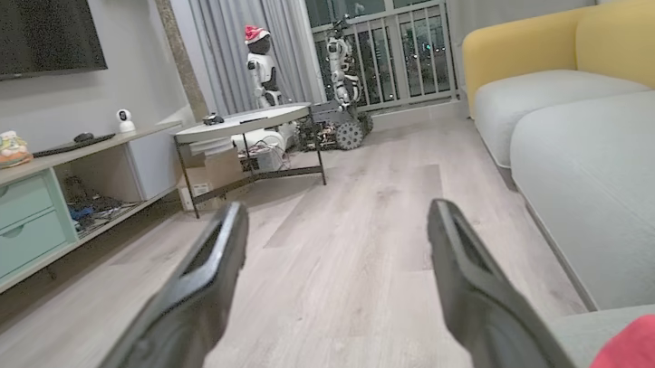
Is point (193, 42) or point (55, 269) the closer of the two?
point (55, 269)

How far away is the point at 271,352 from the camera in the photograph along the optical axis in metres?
1.18

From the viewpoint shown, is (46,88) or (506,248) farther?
(46,88)

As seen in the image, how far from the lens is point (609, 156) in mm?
928

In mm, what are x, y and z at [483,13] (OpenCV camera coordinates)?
(1188, -1298, 3332)

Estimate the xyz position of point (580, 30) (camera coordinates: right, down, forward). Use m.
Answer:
(1.395, -0.845, 2.405)

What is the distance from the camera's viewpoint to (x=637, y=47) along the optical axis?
1755 mm

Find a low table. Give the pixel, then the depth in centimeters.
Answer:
(244, 126), 227.7 centimeters

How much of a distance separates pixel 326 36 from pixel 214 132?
1948 mm

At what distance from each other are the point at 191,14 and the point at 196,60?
1.394 ft

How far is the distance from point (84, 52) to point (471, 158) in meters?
2.13

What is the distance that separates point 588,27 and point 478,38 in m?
0.60

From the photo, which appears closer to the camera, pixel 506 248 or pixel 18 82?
pixel 506 248

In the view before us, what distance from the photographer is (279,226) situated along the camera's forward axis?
6.773ft

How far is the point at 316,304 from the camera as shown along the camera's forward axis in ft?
4.43

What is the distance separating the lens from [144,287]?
5.726 ft

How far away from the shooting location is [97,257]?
222.4cm

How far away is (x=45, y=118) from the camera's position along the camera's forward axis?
2.19 meters
